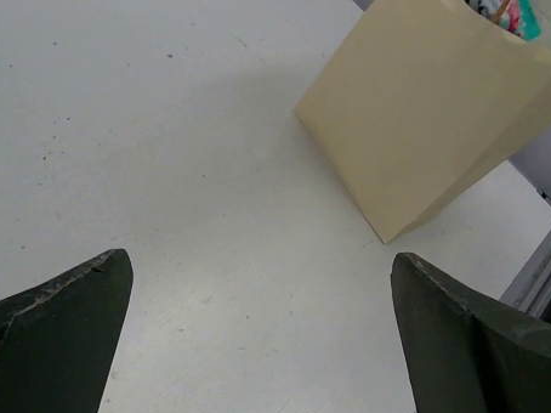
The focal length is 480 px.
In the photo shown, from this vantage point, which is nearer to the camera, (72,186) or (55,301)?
(55,301)

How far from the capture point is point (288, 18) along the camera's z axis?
713 mm

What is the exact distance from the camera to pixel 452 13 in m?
0.406

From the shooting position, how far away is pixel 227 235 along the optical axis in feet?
1.593

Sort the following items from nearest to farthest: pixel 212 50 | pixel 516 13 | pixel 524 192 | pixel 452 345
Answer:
pixel 452 345 < pixel 516 13 < pixel 212 50 < pixel 524 192

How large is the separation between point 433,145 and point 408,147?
0.102 feet

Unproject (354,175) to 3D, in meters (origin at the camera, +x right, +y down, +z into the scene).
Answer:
(0.095, -0.037, 0.569)

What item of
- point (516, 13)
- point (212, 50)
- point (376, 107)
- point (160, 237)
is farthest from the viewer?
point (212, 50)

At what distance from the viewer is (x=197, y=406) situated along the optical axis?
39.2 centimetres

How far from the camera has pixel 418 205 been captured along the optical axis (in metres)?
0.509

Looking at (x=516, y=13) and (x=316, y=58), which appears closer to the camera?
(x=516, y=13)

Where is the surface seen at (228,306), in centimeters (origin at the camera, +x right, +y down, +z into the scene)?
(-4.4, 9.4, 44.7)

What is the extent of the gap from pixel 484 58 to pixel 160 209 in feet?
1.062

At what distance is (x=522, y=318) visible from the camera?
0.298ft

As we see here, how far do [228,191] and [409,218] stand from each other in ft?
0.655

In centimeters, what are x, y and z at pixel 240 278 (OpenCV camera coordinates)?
(-3.4, 7.1, 46.7)

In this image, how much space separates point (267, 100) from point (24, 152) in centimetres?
29.0

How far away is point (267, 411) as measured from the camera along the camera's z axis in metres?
0.412

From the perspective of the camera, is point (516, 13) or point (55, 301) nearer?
point (55, 301)

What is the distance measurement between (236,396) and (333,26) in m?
0.576

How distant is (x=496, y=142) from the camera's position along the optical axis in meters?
0.429

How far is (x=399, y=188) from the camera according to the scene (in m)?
0.521

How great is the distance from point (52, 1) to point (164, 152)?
234 mm
